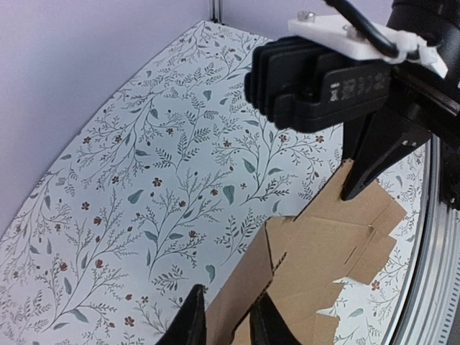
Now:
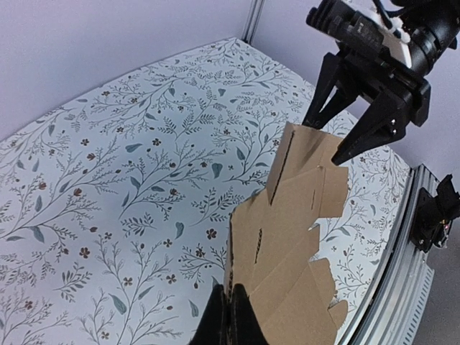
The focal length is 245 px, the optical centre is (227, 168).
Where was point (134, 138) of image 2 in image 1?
[133, 185]
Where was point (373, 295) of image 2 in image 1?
[414, 273]
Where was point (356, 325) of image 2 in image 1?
[402, 308]
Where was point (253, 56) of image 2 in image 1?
[228, 37]
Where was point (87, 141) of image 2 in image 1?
[87, 204]
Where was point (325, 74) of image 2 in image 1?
moved
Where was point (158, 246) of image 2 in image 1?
hidden
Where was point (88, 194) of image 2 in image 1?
[109, 263]
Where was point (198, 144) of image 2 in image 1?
[201, 170]
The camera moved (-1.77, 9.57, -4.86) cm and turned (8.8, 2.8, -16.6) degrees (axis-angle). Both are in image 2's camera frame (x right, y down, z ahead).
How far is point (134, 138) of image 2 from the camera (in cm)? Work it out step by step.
Match in image 1: (133, 185)
Lens distortion: too large to triangulate
Depth by eye ≈ 44.1 cm
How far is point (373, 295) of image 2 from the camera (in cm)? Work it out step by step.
Match in image 1: (414, 273)
Lens distortion: too large to triangulate
Depth by eye ≈ 35.5 cm
